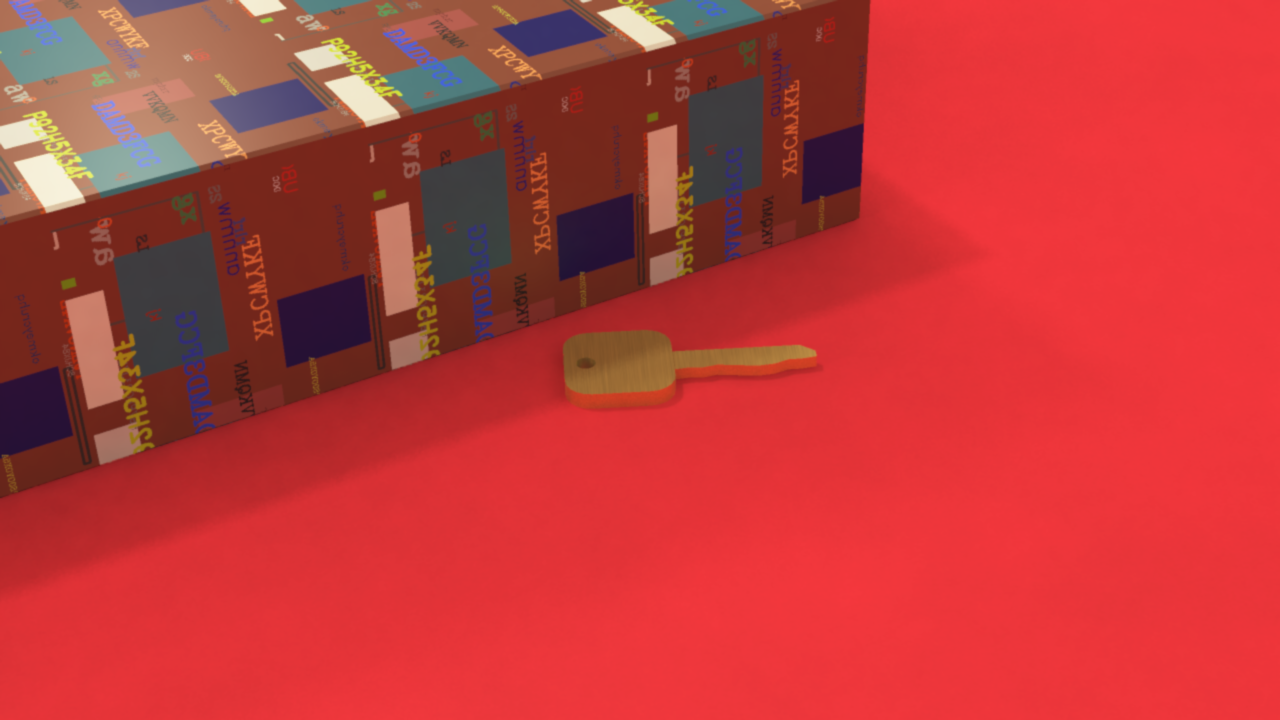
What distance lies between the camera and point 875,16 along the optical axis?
550mm

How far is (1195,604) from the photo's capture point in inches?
13.63

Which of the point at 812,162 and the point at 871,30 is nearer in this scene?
the point at 812,162

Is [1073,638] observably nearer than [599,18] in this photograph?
Yes

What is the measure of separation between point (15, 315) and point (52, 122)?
0.043m

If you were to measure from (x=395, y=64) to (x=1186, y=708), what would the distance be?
0.195m

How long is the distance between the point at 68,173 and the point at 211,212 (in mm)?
26

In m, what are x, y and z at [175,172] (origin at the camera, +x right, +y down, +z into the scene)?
(-0.085, -0.034, 0.363)

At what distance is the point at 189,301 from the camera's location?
377 millimetres

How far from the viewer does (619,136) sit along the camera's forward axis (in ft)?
1.345

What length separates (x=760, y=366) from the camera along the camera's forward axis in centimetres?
40.4

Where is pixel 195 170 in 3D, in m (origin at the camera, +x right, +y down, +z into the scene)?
(-0.081, -0.035, 0.364)

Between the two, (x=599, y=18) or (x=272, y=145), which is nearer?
(x=272, y=145)

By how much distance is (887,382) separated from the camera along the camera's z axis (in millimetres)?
404

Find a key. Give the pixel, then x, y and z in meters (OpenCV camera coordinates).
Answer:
(657, 367), at (0.004, 0.002, 0.403)

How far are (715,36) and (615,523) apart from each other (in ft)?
0.354

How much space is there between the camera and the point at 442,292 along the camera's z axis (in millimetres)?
406

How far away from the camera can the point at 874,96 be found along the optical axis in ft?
1.673
